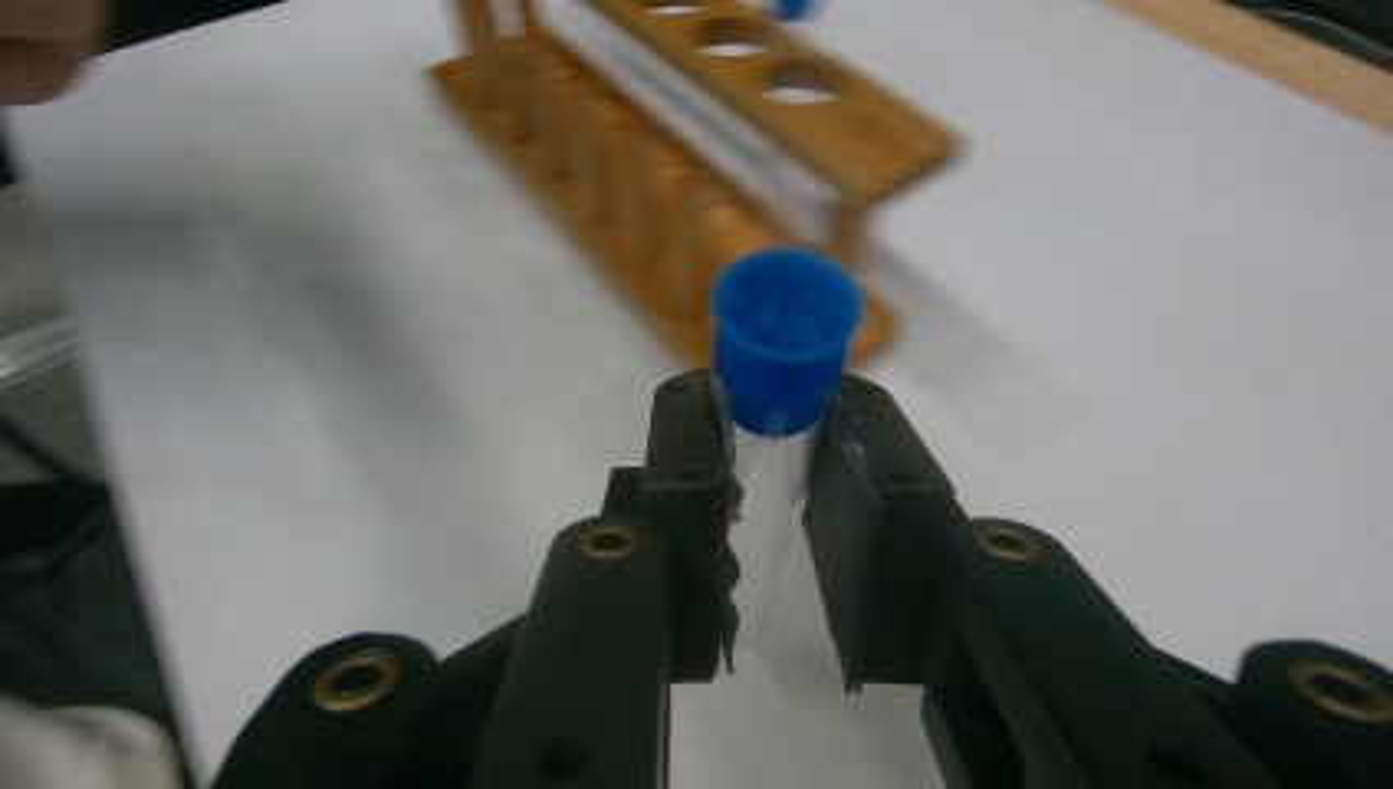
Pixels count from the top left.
What's the minimum gripper opening that fits around the blue cap at (786, 300)?
0.012 metres.
